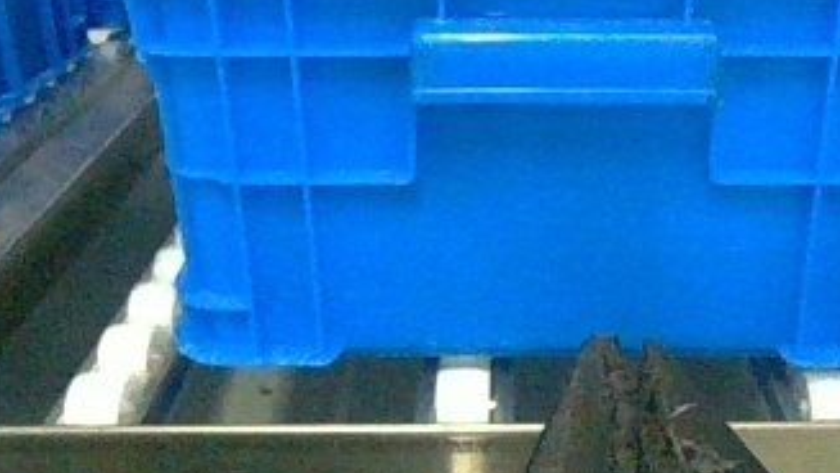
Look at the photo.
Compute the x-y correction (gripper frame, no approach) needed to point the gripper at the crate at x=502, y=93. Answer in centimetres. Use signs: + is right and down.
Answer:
-2, 9
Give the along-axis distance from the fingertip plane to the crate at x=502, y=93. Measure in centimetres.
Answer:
24
